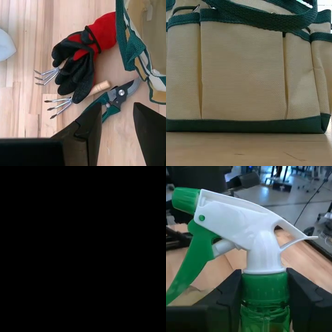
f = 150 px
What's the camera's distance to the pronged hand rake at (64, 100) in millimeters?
365 mm

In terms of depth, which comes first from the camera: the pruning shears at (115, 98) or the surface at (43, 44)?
The pruning shears at (115, 98)

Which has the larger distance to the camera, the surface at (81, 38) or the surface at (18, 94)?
The surface at (18, 94)

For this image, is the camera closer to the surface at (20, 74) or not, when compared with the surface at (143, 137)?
No

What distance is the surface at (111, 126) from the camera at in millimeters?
316 mm

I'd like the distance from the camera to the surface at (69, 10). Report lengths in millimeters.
379 mm

